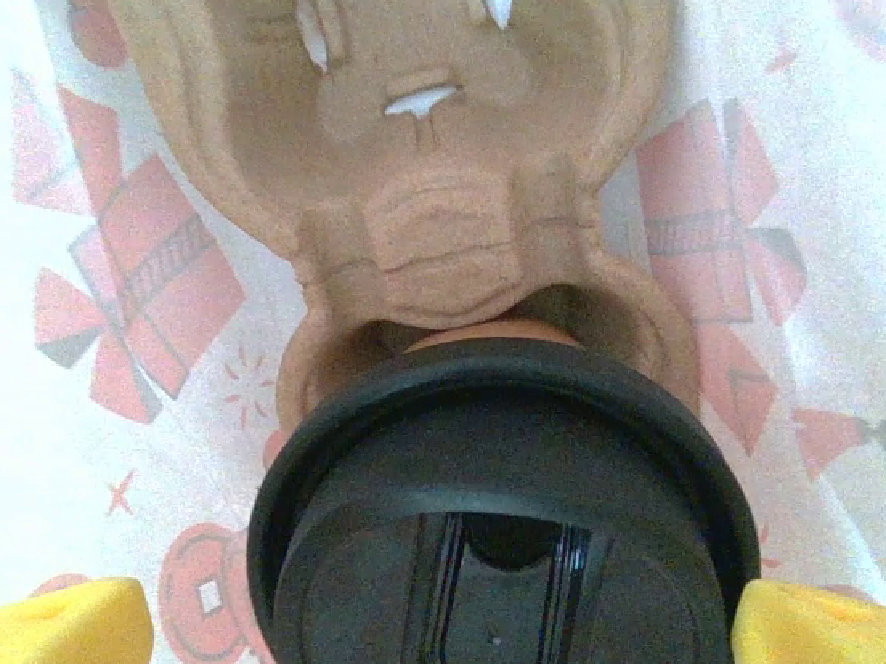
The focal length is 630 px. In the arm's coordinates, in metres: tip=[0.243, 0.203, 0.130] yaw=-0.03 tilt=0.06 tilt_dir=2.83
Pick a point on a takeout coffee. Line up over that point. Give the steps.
Takeout coffee: at (504, 555)
Spot straight below the gripper: (445, 583)
Error right in the picture ≈ 0.009 m
Error up in the picture ≈ 0.004 m
Picture right, in the arm's axes = (cos(yaw), sin(yaw)) = (cos(-0.03), sin(-0.03)) = (1.000, -0.030)
Picture up, in the arm's axes = (-sin(yaw), cos(yaw)) = (0.030, 1.000)
Move = error right × picture right + error up × picture up = 0.009 × (1.000, -0.030) + 0.004 × (0.030, 1.000) = (0.009, 0.004) m
Goal = tip + move = (0.243, 0.203) + (0.009, 0.004) = (0.252, 0.207) m
Distance to move = √(0.009² + 0.004²) = 0.010 m
Already lined up (within 0.02 m)? 0.010 < 0.02, so yes
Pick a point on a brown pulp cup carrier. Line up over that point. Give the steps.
Brown pulp cup carrier: at (451, 202)
Spot straight below the gripper: (445, 583)
Error right in the picture ≈ -0.002 m
Error up in the picture ≈ 0.047 m
Picture right, in the arm's axes = (cos(yaw), sin(yaw)) = (cos(-0.03), sin(-0.03)) = (1.000, -0.030)
Picture up, in the arm's axes = (-sin(yaw), cos(yaw)) = (0.030, 1.000)
Move = error right × picture right + error up × picture up = -0.002 × (1.000, -0.030) + 0.047 × (0.030, 1.000) = (-0.001, 0.047) m
Goal = tip + move = (0.243, 0.203) + (-0.001, 0.047) = (0.242, 0.250) m
Distance to move = √((-0.001)² + 0.047²) = 0.047 m
Already lined up (within 0.02 m)? 0.047 ≥ 0.02, so no
